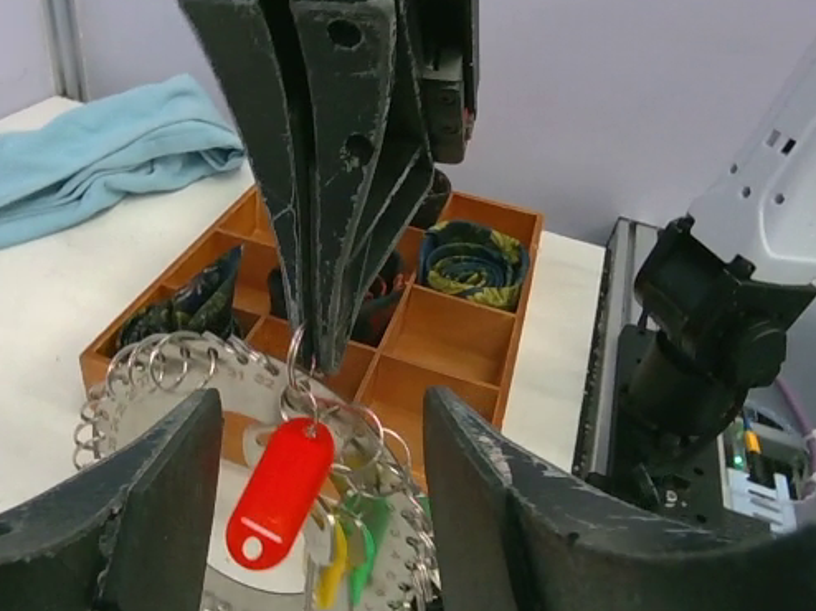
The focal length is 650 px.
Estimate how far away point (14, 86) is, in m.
0.802
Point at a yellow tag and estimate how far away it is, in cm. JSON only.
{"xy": [326, 592], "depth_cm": 22.2}
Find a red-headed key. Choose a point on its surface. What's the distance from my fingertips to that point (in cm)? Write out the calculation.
Where the fingertips would meet: at (320, 400), depth ≈ 14.9 cm
Red-headed key: at (271, 512), depth ≈ 19.2 cm
Forward = object depth − fingertip depth = 19.2 − 14.9 = 4.3 cm
Right of the fingertips ≈ -1.5 cm
Down from the fingertips ≈ 3.9 cm
Distance = √(forward² + right² + down²) = √(4.3² + (-1.5)² + 3.9²) = 6.0 cm
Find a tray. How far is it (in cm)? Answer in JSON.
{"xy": [450, 342], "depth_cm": 49.6}
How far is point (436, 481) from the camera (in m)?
0.111
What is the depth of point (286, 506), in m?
0.193
